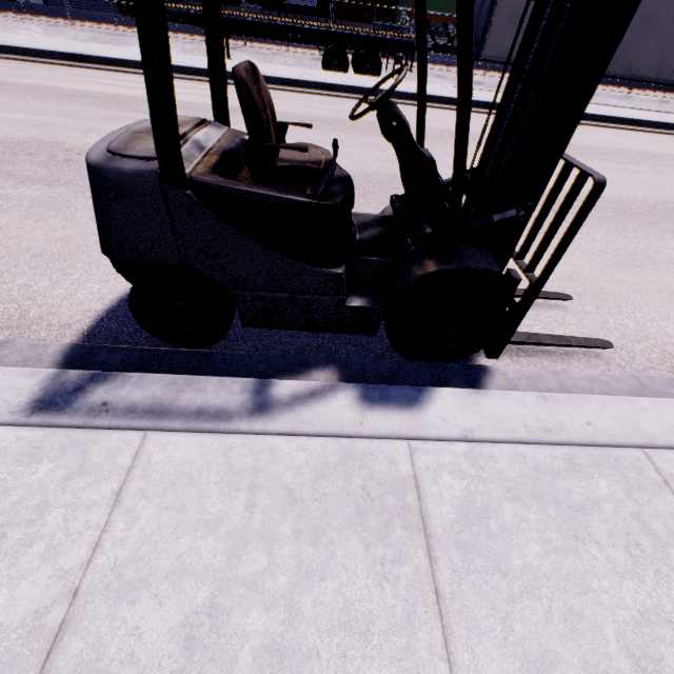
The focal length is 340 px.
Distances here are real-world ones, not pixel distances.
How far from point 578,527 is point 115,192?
259cm

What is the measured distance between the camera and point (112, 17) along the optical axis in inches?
775

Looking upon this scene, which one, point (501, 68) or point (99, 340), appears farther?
point (501, 68)

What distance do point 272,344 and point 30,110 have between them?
7.46 metres

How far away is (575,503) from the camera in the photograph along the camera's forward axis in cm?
152

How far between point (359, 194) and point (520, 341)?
3101 millimetres

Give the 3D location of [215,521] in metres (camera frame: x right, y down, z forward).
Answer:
(-0.48, 0.73, 1.33)

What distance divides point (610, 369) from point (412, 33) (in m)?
38.9

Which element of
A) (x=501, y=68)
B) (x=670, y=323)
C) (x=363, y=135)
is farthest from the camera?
(x=501, y=68)

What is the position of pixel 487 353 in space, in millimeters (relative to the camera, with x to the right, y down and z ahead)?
(1060, 115, 2381)

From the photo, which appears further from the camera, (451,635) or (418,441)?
(418,441)

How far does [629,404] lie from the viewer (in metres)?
1.95

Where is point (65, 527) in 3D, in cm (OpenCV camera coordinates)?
(-102, 72, 127)

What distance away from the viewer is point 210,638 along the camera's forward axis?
42.8 inches

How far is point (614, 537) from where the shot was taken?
4.71ft

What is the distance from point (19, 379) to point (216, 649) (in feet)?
5.12

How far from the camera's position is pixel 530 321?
9.59 feet

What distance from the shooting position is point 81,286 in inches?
106

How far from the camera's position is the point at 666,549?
142 centimetres

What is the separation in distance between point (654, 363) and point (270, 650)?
327 cm

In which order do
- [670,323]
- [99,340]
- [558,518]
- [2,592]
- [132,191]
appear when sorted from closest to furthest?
[2,592] < [558,518] < [132,191] < [99,340] < [670,323]

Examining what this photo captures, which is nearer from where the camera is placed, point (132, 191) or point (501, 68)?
point (132, 191)

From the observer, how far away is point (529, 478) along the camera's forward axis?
5.22 feet
